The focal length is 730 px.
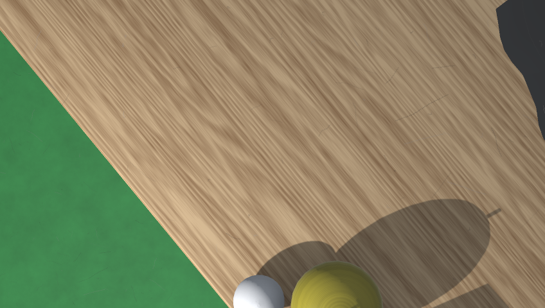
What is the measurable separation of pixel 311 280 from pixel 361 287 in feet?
0.130

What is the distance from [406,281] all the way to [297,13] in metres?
0.251

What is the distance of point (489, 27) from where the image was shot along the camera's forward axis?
63.5 centimetres

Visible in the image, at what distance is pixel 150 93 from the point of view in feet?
2.080

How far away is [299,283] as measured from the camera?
0.588 metres

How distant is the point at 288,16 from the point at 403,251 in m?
0.227

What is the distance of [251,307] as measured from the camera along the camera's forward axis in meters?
0.588

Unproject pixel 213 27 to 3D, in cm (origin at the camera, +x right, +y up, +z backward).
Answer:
(-5.1, 11.1, -63.5)

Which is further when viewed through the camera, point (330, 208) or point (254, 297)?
point (330, 208)

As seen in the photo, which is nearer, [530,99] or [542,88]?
[542,88]

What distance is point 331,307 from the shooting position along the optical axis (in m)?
0.562

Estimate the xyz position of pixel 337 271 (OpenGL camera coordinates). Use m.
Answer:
(0.052, -0.093, -0.577)

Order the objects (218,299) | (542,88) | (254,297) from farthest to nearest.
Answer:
1. (218,299)
2. (254,297)
3. (542,88)

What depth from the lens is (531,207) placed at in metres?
0.631

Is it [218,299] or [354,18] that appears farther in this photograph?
[218,299]

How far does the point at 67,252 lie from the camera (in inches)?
56.91

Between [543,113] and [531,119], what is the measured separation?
20.1cm

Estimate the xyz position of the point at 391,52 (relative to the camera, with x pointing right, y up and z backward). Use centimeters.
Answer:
(10.3, 8.8, -63.4)

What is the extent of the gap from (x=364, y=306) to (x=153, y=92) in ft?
0.835

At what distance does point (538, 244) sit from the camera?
630mm

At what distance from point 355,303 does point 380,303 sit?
0.029m

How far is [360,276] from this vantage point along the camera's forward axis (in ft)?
1.895

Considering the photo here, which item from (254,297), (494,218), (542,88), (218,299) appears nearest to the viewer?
(542,88)
